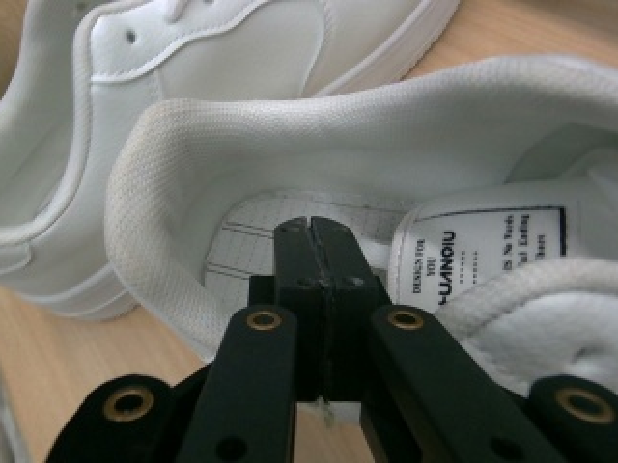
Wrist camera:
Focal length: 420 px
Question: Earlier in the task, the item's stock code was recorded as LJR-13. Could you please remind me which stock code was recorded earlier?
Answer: The stock code recorded earlier was LJR-13.

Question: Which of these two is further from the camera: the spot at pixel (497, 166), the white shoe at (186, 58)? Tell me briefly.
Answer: The white shoe at (186, 58).

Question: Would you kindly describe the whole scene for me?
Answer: Some white shoes with stitched details are resting on a light wood-coloured surface. A black gripper with brass-coloured rings at its joints reaches in from the bottom of the photo, over the opening of one shoe. That shoe has a tongue with black printed text on it.

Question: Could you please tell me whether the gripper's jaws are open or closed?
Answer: The gripper's jaws are closed, with their tips pressed together.

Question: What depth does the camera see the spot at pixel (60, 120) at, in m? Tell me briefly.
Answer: Roughly 0.185 m.

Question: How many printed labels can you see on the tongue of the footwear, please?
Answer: One printed label

